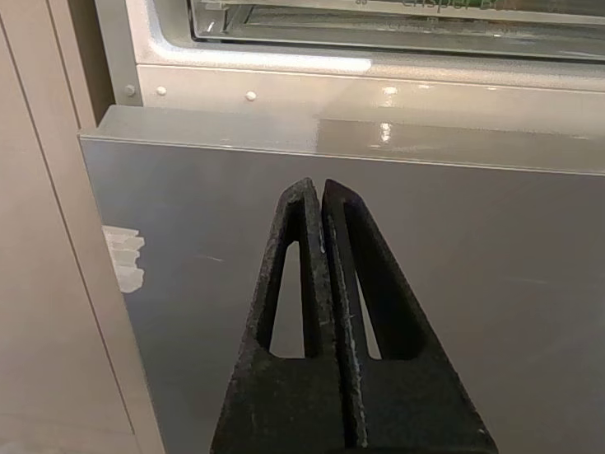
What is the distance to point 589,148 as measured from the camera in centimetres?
46.3

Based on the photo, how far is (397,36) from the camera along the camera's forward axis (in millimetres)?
474

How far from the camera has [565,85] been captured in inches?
18.40

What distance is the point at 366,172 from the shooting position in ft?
1.491

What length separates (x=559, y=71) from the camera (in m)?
0.468

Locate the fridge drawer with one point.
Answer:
[323,22]

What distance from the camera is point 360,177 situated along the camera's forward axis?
1.500ft

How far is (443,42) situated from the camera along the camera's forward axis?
0.474 metres
